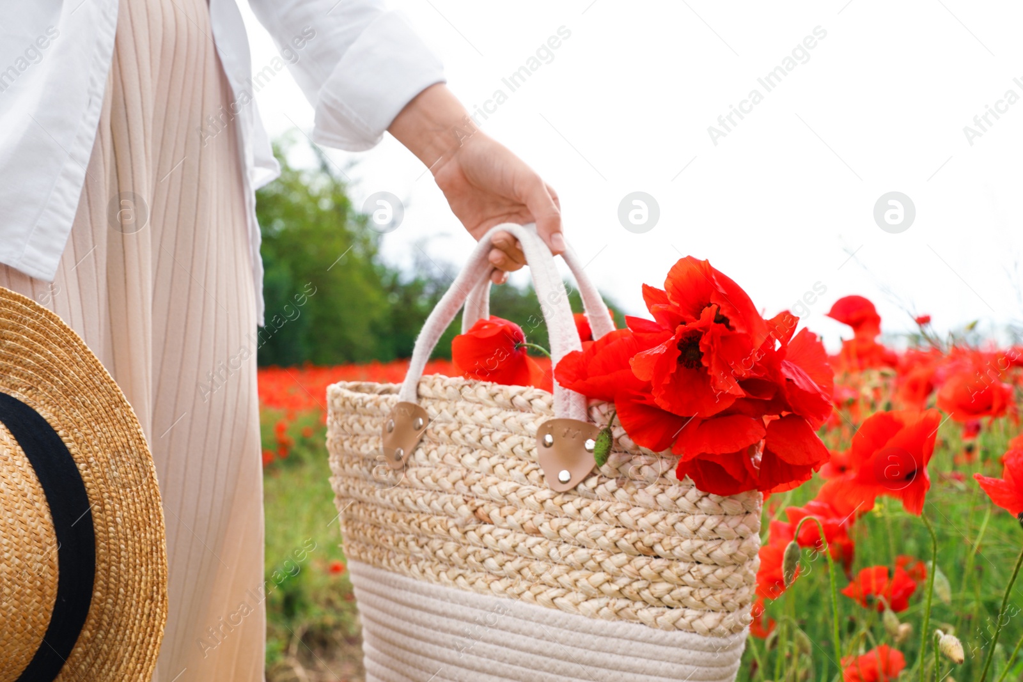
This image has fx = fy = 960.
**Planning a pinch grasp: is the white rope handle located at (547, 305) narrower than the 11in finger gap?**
Yes.

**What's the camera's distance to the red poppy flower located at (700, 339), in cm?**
70.5cm.

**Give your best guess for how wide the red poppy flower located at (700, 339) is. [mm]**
110mm.

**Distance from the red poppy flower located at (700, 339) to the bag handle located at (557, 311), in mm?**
123mm.

